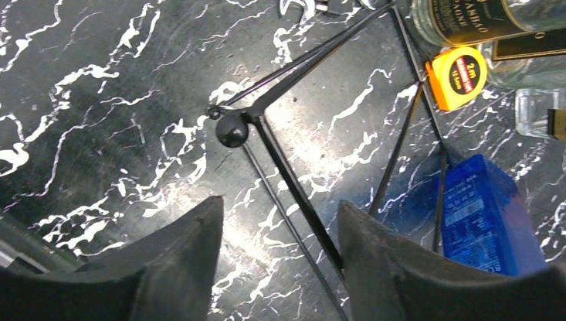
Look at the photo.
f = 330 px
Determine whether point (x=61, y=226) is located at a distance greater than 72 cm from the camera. no
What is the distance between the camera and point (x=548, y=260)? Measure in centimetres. 45.3 cm
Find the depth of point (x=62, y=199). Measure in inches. 11.4 in
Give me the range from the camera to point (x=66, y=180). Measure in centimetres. 28.8 cm
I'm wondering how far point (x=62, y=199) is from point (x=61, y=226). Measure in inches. 1.0 in
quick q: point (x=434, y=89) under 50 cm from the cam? yes
